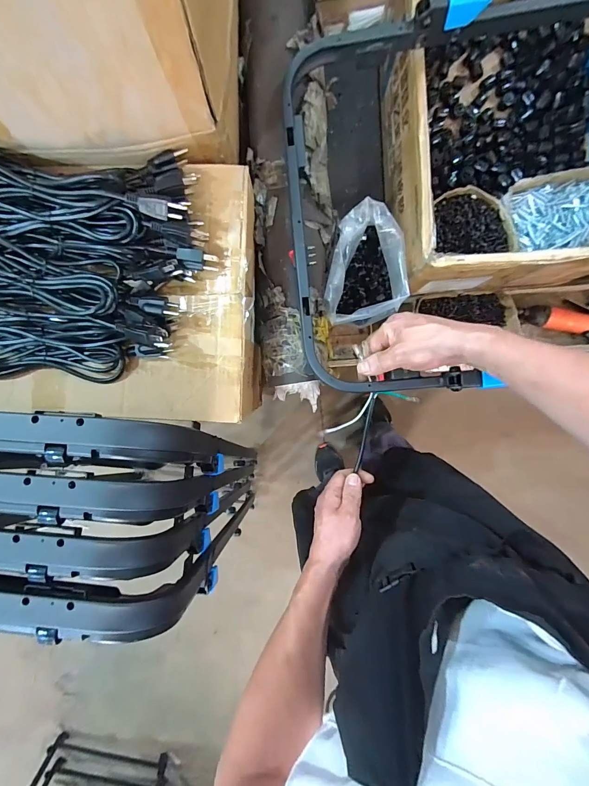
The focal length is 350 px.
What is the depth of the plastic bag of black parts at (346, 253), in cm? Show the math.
Edge pixels: (367, 197), (366, 325)
Real size: about 22.1 cm
Size in the image = sqrt((367 - 366)^2 + (325 - 197)^2) = 128 px
Depth = focal length * real size / size in the image = 350 * 22.1 / 128 = 60.4 cm
